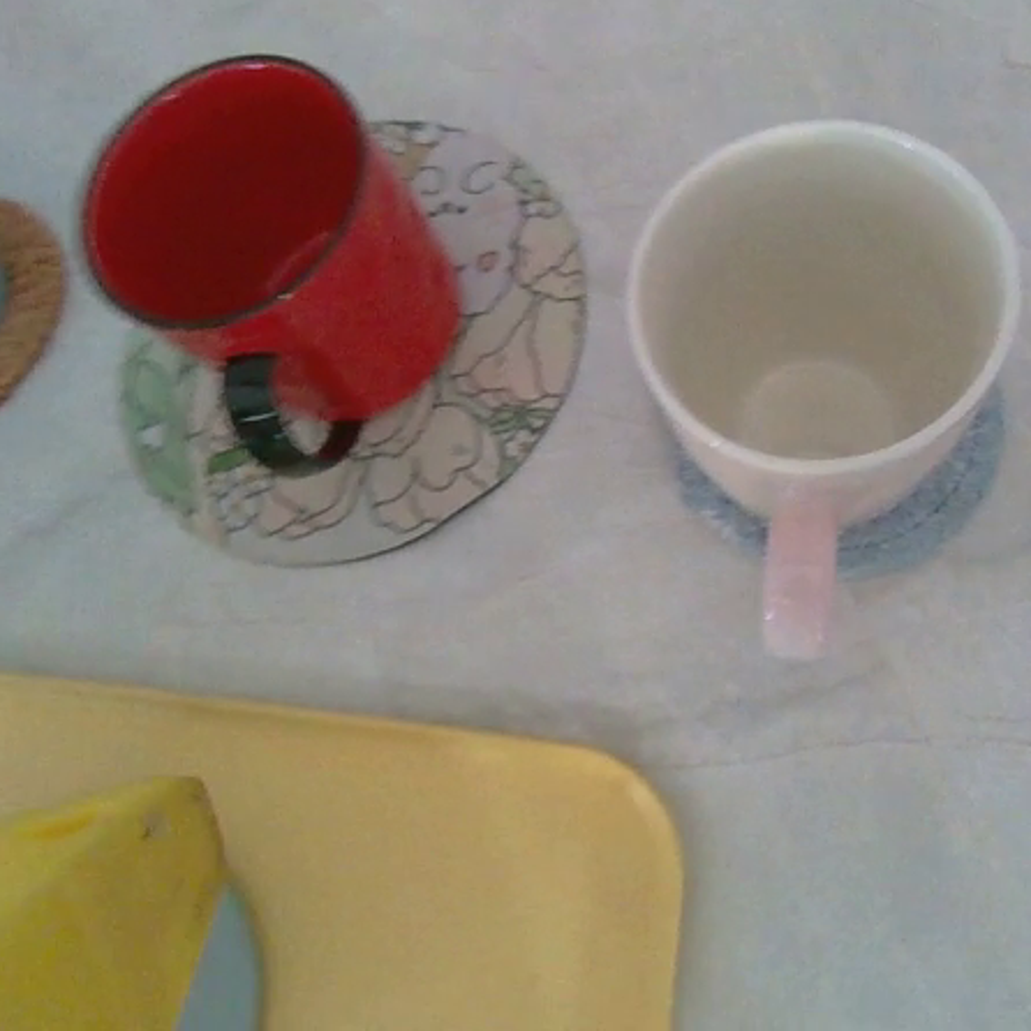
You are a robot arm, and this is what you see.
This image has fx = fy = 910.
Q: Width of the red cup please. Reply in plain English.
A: About 7.7 cm, judging by the image.
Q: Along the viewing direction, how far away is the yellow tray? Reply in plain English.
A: 27.0 cm from the camera.
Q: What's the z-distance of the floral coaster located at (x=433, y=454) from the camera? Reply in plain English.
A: Approximately 31.3 cm.
